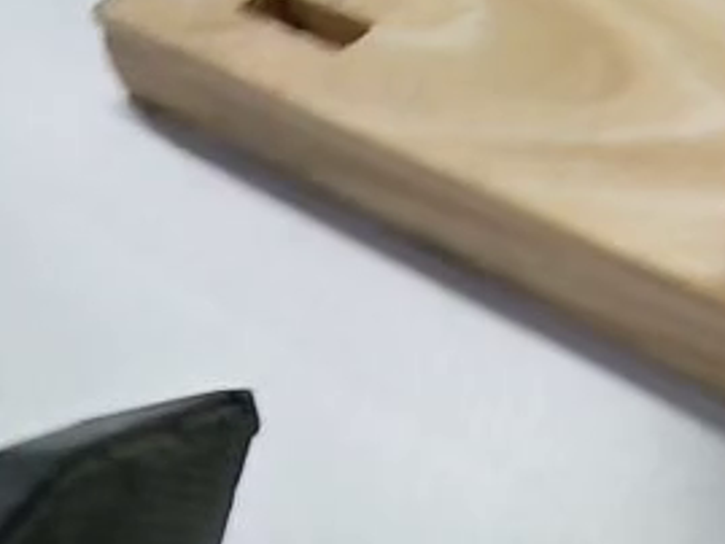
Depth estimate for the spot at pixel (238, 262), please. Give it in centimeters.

Around 20.9 centimeters

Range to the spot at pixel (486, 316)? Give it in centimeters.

Around 18.8 centimeters

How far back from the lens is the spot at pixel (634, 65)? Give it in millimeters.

Around 200 millimeters

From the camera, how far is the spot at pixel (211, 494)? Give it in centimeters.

Around 9.0 centimeters

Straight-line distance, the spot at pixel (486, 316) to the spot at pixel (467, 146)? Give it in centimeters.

Around 3.9 centimeters

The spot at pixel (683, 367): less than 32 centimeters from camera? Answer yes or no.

Yes

